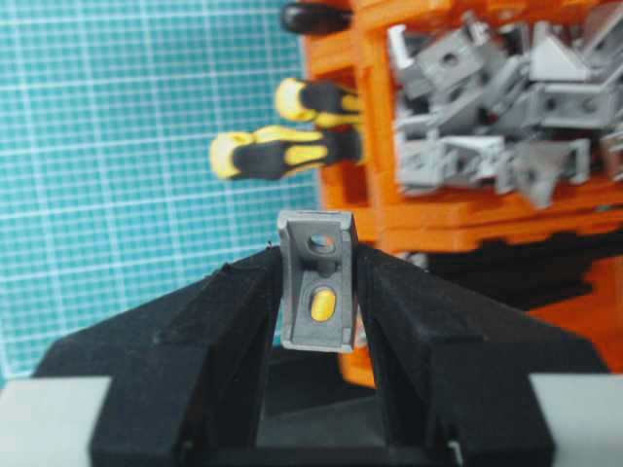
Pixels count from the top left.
Of the single corner brachet @ (316,279) and the surface at (521,143), which sits deeper in the scene? -> The surface at (521,143).
Does the container rack @ (444,209) appear deeper in the image than the surface at (228,381)? -> Yes.
Order the surface at (188,131) and the surface at (585,37) by distance to the camera: which is closest? -> The surface at (585,37).
What's the depth of the surface at (512,177) in this frame? -> 29.3 centimeters.
Need depth of the surface at (368,46) from the camera. -> 30.3 centimeters.
Estimate the camera's range to the surface at (112,20). -> 49.5 centimeters.
